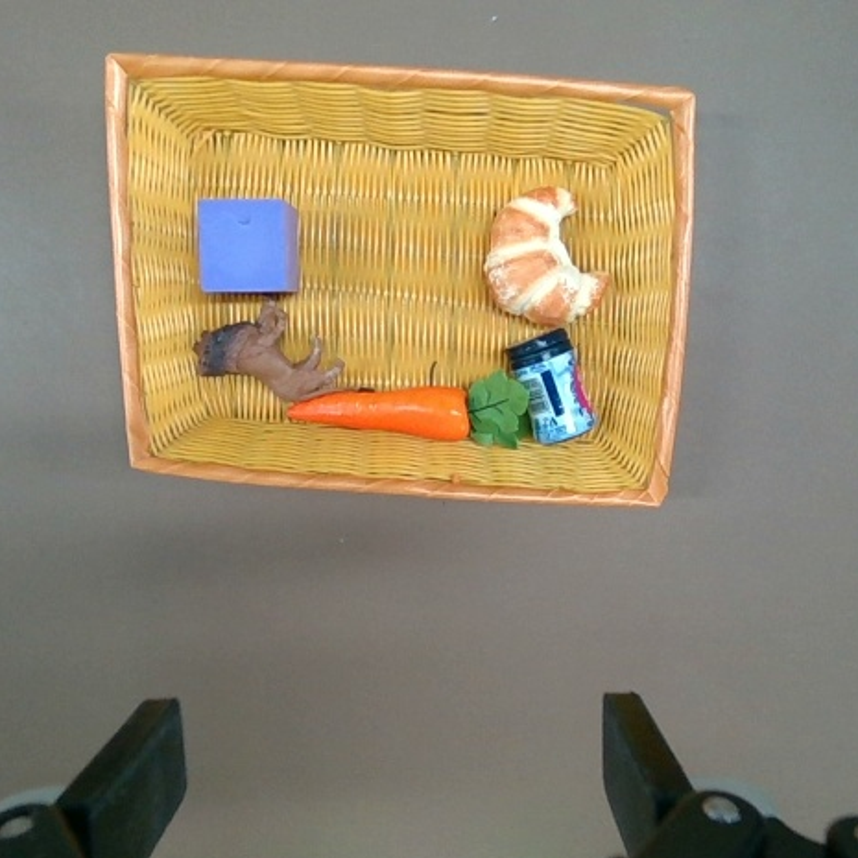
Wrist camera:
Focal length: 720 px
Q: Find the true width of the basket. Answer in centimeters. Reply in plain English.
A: About 39.5 centimetres.
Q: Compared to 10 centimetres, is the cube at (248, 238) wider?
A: No.
